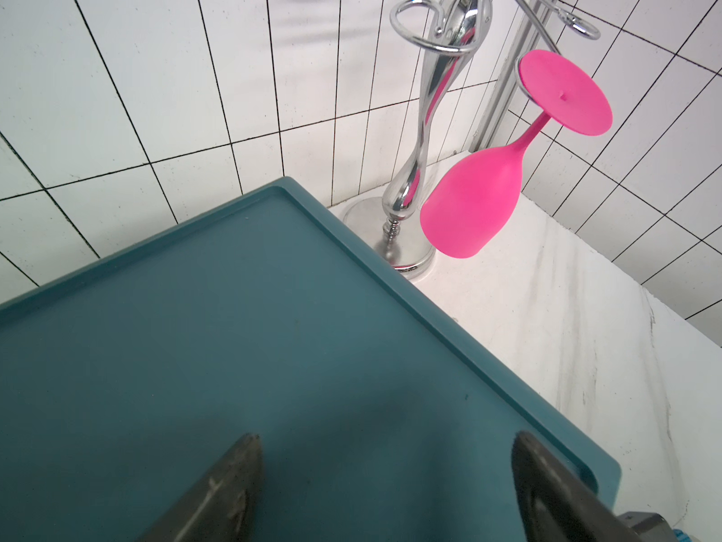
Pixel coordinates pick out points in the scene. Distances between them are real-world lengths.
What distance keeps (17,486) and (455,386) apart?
145 mm

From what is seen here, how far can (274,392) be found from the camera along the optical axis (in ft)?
0.375

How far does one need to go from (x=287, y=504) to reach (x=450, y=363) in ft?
0.247

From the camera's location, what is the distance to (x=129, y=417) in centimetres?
10.8

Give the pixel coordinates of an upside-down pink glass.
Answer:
(475, 201)

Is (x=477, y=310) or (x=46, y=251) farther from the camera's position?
(x=477, y=310)

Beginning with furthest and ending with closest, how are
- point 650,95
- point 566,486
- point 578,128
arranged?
1. point 650,95
2. point 578,128
3. point 566,486

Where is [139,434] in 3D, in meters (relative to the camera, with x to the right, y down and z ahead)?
(-0.074, 0.051, 0.106)

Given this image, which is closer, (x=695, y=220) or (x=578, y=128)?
(x=578, y=128)

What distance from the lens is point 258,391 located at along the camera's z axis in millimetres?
114

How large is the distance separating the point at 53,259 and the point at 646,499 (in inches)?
25.20

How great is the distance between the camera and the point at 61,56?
0.226 meters

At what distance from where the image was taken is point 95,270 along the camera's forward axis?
0.440 feet

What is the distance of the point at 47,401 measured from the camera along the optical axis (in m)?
0.110

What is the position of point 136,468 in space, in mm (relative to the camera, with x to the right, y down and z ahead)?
(-71, 59, 100)

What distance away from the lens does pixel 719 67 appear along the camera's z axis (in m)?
0.349

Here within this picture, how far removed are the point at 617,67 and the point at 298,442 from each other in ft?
2.007

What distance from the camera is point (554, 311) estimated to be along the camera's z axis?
42.6 cm
